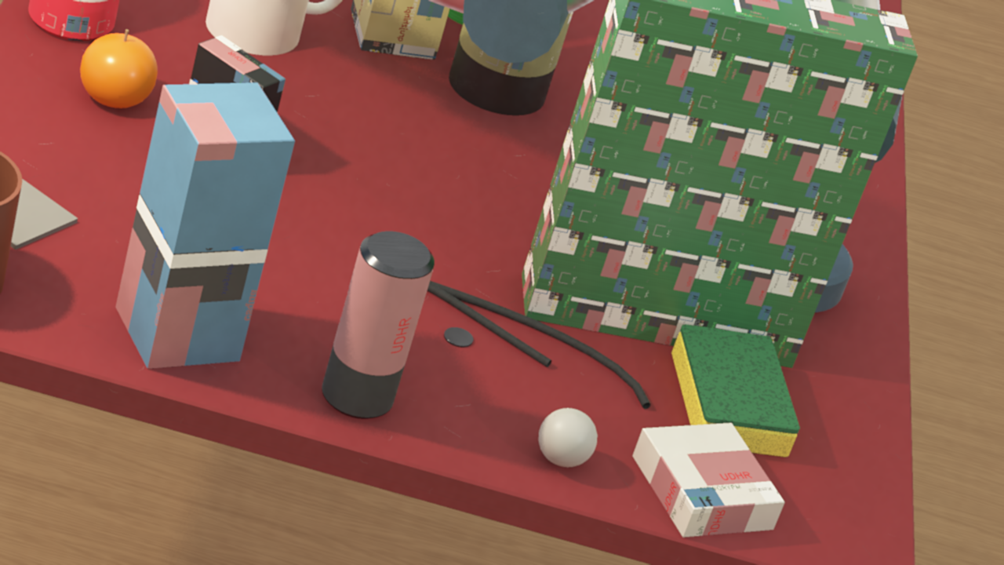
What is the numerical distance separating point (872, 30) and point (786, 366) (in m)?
0.295

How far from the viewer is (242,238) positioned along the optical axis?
1803mm

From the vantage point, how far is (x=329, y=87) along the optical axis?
221.6 cm

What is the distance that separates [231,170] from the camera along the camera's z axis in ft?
5.775

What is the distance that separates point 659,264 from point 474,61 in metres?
0.338

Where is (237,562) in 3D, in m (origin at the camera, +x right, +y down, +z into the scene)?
(-0.293, 0.309, 2.871)

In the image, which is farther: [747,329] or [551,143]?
[551,143]

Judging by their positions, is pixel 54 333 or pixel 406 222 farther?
pixel 406 222

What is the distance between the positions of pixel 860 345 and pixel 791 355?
0.285 feet

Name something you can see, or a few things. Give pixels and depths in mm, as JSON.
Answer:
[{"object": "box", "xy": [707, 479], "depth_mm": 1857}]

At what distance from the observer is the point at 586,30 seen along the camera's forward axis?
2.416 metres

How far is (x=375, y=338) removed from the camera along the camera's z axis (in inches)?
71.32

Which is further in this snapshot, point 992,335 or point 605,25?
point 992,335

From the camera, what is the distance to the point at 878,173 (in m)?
2.340

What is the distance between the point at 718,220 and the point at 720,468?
0.666 feet

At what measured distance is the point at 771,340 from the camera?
2020 millimetres

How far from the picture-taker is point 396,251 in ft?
5.902

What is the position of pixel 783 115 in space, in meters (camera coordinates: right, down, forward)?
(0.207, -0.123, 1.913)
